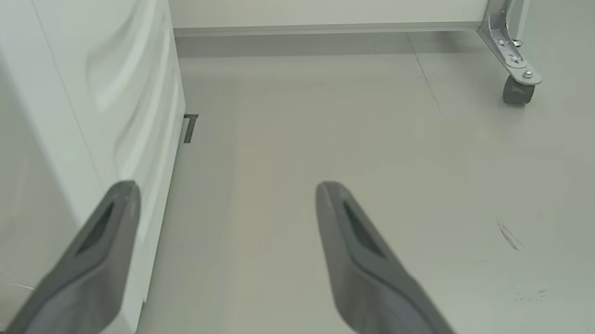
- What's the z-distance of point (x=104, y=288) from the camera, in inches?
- 3.1 in
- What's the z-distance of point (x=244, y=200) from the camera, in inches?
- 27.2 in
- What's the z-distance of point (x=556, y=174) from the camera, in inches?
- 29.9 in
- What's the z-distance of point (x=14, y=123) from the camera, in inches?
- 10.7 in
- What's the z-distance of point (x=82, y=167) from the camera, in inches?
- 13.8 in
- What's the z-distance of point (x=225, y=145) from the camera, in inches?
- 31.0 in
